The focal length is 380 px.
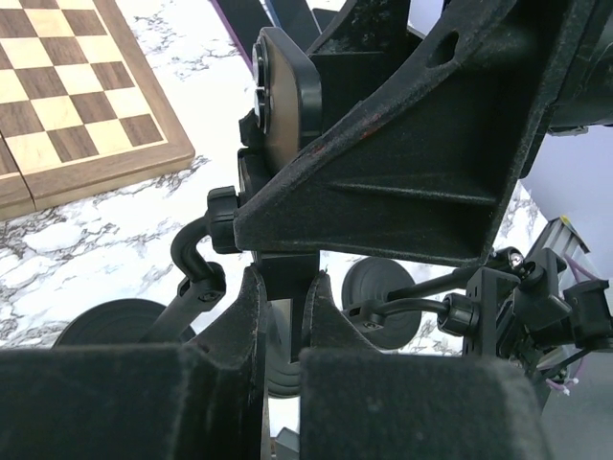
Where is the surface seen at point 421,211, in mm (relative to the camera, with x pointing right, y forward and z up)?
(36, 120, 7)

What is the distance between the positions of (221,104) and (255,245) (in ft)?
1.190

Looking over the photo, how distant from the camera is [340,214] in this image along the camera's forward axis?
118 millimetres

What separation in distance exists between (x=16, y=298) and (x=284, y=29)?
46.1 cm

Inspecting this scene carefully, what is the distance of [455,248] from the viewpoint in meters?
0.121

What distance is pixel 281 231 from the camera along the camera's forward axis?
120 mm

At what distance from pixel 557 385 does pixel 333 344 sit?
2.114 ft

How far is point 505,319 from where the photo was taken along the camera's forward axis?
33.7 centimetres

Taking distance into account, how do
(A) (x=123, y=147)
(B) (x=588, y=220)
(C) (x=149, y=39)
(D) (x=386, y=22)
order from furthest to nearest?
(B) (x=588, y=220) > (C) (x=149, y=39) > (A) (x=123, y=147) > (D) (x=386, y=22)

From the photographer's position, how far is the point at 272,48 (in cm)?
12.5

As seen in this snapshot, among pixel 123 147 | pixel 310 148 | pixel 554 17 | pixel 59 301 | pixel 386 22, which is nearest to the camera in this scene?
pixel 554 17

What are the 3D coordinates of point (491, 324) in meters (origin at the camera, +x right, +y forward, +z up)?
(0.105, 0.214, -0.051)

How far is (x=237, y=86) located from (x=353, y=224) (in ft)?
1.303

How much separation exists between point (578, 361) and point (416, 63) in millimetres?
720

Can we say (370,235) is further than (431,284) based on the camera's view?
No

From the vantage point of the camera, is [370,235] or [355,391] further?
[370,235]

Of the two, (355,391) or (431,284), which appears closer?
(355,391)

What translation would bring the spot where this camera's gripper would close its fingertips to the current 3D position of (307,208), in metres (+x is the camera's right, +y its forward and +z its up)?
(0.006, -0.033, 0.027)

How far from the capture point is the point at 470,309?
22.0cm

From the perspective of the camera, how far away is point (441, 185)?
111mm

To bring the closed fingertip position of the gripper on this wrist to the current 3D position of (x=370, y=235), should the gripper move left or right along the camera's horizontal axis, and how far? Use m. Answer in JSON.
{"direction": "right", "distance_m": 0.027}

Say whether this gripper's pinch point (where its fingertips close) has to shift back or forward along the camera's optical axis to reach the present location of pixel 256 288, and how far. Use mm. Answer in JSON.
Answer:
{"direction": "back", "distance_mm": 31}

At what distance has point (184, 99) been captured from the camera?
1.365ft

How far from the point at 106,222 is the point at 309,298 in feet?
0.938

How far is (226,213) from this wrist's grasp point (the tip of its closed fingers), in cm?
4.0

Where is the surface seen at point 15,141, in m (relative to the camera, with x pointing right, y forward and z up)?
(-0.233, 0.295, 0.074)

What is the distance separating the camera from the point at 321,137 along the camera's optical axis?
0.355 ft
